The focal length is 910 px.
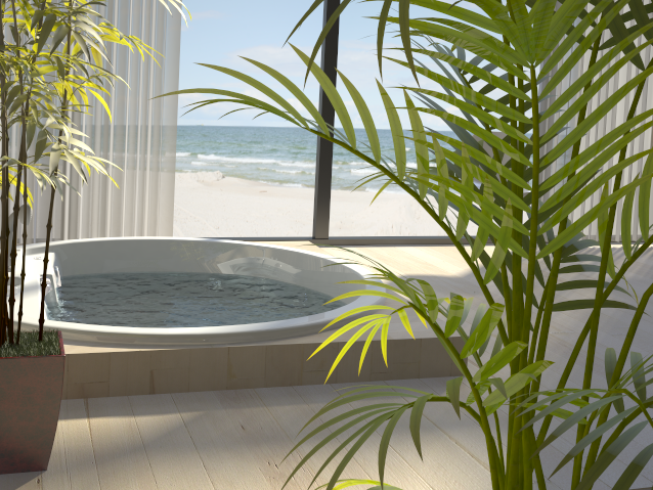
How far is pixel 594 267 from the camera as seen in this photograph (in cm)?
139

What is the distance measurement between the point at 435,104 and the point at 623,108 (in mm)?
4450

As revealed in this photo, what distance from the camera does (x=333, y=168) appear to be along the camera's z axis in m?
15.5

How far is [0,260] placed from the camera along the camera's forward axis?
6.79 feet

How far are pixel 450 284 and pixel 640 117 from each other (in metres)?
3.24

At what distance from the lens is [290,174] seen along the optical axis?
15394mm

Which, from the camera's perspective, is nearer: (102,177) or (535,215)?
(535,215)

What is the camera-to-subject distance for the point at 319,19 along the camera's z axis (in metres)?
15.0

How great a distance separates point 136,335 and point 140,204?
2053 millimetres

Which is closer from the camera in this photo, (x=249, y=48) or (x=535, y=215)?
(x=535, y=215)

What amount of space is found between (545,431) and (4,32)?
12.1 feet

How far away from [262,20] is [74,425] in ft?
43.3

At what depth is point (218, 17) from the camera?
48.1 ft

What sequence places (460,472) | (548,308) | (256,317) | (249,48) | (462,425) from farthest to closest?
(249,48) → (256,317) → (462,425) → (460,472) → (548,308)

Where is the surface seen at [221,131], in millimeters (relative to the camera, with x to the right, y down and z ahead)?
(-1756, -1896, 15029)

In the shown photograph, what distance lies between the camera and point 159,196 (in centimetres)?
458

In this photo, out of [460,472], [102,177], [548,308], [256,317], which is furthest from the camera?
[102,177]

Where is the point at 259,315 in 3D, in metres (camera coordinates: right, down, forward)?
(-0.25, 0.26, 3.39)

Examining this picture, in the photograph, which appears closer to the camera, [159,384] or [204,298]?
[159,384]

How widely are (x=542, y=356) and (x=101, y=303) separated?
2.48 meters

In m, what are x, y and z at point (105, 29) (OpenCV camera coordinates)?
(-0.52, -0.50, 2.08)

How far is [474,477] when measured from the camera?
215 centimetres

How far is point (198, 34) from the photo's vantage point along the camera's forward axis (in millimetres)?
14635
